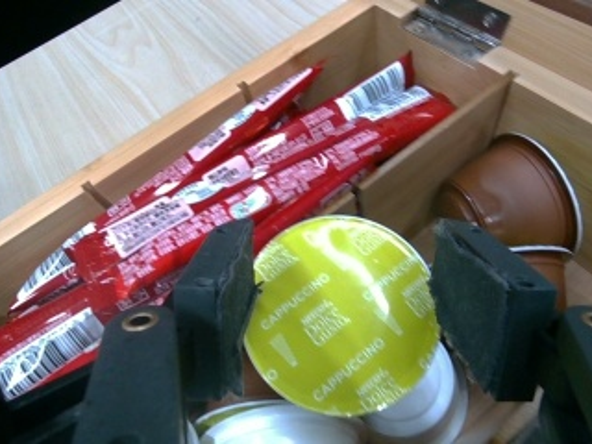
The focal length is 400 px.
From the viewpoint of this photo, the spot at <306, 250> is 0.09m away.
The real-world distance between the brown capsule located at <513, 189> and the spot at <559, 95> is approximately 0.03m.
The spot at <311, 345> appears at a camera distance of 0.08m.
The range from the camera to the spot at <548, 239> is 0.13m.
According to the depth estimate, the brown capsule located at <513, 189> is 0.13m from the camera.
